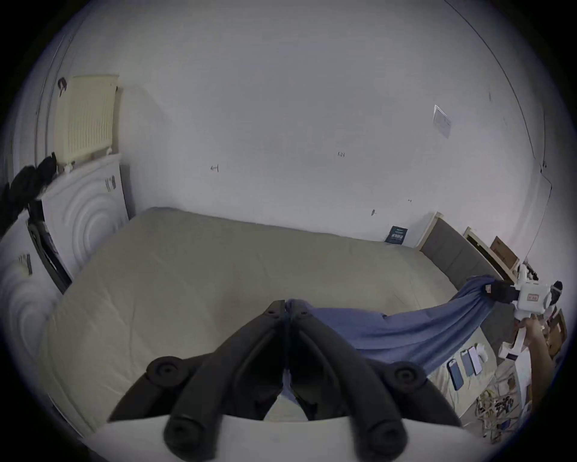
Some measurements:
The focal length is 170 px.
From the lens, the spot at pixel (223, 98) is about 60 centimetres away.
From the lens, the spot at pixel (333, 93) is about 62 centimetres away.
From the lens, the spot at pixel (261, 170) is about 82 centimetres away.
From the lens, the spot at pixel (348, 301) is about 58 centimetres away.
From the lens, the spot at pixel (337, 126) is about 72 centimetres away.
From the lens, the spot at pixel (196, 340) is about 35 centimetres away.
